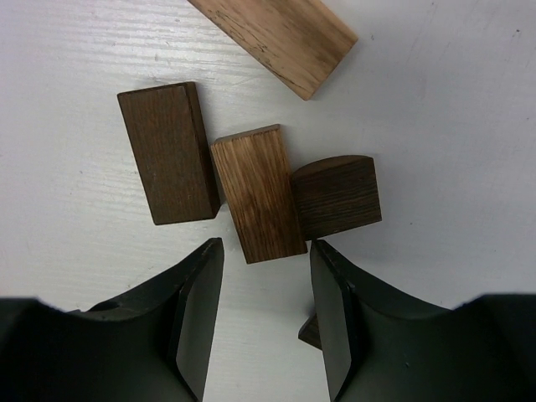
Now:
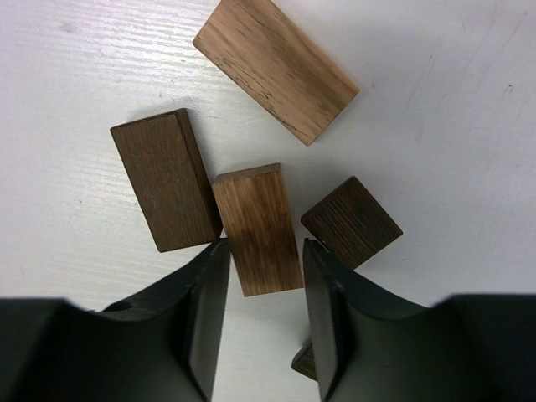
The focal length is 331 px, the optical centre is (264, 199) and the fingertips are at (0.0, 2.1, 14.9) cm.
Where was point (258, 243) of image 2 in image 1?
[259, 206]
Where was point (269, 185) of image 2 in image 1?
[268, 144]
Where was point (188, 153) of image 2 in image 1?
[193, 126]
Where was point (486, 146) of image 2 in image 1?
[494, 97]
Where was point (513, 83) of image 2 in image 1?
[521, 28]
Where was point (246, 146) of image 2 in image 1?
[245, 109]
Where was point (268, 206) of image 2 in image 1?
[268, 166]
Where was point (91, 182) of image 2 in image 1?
[92, 151]
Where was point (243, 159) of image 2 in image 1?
[242, 122]
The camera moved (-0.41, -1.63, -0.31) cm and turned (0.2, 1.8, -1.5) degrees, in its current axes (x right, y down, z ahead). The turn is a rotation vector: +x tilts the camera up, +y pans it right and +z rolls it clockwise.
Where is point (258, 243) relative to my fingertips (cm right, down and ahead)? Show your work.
Same point in image 1: (259, 206)
Lens distortion: small
Without the rotation = (259, 206) rotated by (-0.2, -1.8, 1.5) degrees = (248, 207)
Shift in y = 207 − 243 = -36 px
Pixels from centre = 207 − 199 = 8 px
Depth = (focal length × move down − pixels from centre × move ahead) ÷ shift = (331 × (-1.63) − 8 × (-0.31)) ÷ (-36) = (-539.53 − (-2.48)) ÷ (-36) = -537.05 ÷ (-36) = 14.9 cm
Right of the camera = (x − centre x) × depth ÷ focal length = (258 − 264) × 14.9 ÷ 331 = -0.3 cm
Down from the camera = (y − centre y) × depth ÷ focal length = (243 − 199) × 14.9 ÷ 331 = 2.0 cm
From the fingertips = (right, down, depth) − fingertips = (-0.3, 2.0, 14.9) − (0.0, 2.1, 14.9) = (-0.3, -0.1, 0.0) cm
Is that point where the fingertips would close? yes
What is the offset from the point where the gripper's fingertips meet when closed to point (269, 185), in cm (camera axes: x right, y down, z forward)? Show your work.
Same point in image 1: (268, 144)
Lens distortion: small
Without the rotation = (268, 144) rotated by (-0.2, -1.8, 1.5) degrees = (259, 145)
Shift in y = 145 − 185 = -40 px
Pixels from centre = 145 − 199 = -54 px
Depth = (focal length × move down − pixels from centre × move ahead) ÷ shift = (331 × (-1.63) − (-54) × (-0.31)) ÷ (-40) = (-539.53 − 16.74) ÷ (-40) = -556.27 ÷ (-40) = 13.9 cm
Right of the camera = (x − centre x) × depth ÷ focal length = (269 − 264) × 13.9 ÷ 331 = 0.2 cm
Down from the camera = (y − centre y) × depth ÷ focal length = (185 − 199) × 13.9 ÷ 331 = -0.6 cm
From the fingertips = (right, down, depth) − fingertips = (0.2, -0.6, 13.9) − (0.0, 2.1, 14.9) = (0.2, -2.7, -1.0) cm
Is that point where the fingertips would close? no
